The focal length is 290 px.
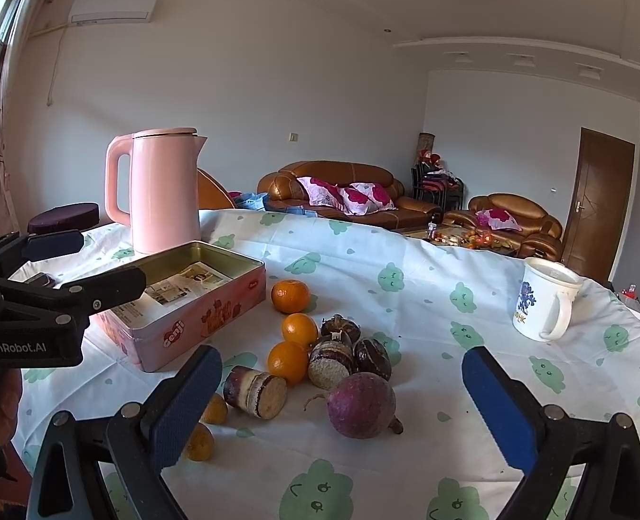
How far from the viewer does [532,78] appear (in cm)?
276.9

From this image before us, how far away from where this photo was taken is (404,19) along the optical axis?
2584 millimetres

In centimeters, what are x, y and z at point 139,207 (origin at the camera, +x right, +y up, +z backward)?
(-31.8, 9.1, -43.4)

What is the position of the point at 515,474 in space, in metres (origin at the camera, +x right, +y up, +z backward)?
(0.142, -0.161, -0.135)

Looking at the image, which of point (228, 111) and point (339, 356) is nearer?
point (339, 356)

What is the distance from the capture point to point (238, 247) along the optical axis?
53.4 cm

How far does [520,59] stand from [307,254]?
426.0cm

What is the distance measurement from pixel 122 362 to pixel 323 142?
334.9 cm

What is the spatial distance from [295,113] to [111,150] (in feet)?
9.31

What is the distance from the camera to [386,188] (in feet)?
11.84

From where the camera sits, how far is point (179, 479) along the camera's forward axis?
13.4cm

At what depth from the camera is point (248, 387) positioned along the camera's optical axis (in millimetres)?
191

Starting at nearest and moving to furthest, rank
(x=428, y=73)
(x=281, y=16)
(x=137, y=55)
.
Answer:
(x=137, y=55) < (x=281, y=16) < (x=428, y=73)

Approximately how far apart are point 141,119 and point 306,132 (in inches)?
70.71

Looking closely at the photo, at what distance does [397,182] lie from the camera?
3.86 metres

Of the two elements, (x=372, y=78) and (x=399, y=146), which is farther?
(x=399, y=146)

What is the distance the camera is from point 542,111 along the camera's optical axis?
2817 mm

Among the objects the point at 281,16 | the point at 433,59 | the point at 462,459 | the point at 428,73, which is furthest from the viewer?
the point at 428,73

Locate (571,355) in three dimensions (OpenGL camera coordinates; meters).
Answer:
(0.335, -0.129, -0.266)

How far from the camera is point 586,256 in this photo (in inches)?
107.23

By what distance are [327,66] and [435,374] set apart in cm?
355.1

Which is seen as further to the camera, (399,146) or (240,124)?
(399,146)

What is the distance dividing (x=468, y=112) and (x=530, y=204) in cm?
178.6
